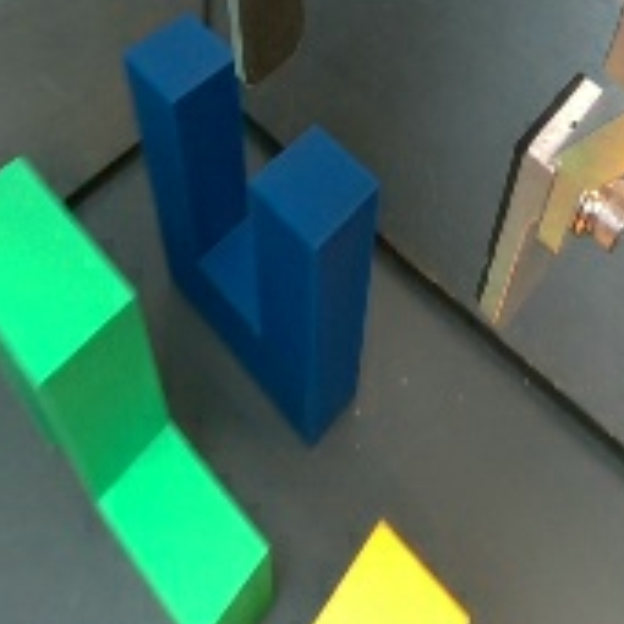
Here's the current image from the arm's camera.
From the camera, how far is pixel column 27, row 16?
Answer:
around 11.3 inches
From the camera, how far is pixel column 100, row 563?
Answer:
around 9.0 inches
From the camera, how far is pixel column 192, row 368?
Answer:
around 10.5 inches
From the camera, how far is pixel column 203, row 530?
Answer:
around 7.4 inches
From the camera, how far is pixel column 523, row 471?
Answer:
around 9.7 inches
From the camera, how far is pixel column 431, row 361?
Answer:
around 10.7 inches
